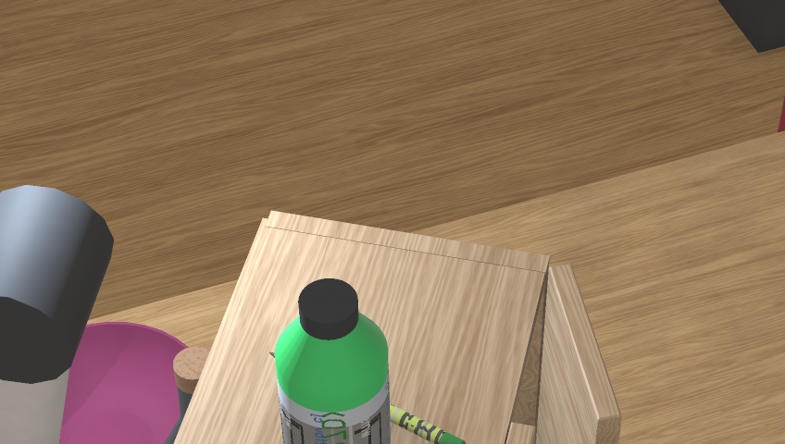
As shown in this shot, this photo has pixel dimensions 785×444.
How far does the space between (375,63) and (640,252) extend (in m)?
1.398

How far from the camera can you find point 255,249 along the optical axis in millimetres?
1094

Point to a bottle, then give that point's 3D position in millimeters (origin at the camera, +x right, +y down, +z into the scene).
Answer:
(332, 371), at (-30, 75, 895)

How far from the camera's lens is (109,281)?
2.732 m

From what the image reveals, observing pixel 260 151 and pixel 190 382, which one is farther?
pixel 260 151

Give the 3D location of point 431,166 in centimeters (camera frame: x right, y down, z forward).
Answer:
(6.4, -9.1, 289.5)

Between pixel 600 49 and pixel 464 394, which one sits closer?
pixel 464 394

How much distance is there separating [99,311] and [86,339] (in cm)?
110.1

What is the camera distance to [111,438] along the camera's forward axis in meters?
1.583

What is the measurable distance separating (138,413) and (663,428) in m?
0.472

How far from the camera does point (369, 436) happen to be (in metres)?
0.935

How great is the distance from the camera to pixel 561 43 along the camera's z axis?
122.00 inches

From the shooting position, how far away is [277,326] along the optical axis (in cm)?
105.0

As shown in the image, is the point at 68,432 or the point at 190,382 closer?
the point at 190,382

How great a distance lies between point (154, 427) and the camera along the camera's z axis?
1590mm

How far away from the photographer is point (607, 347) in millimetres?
1651

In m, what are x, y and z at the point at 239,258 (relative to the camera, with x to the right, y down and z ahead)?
(-0.238, 0.057, 2.761)

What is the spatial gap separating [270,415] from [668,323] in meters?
0.742
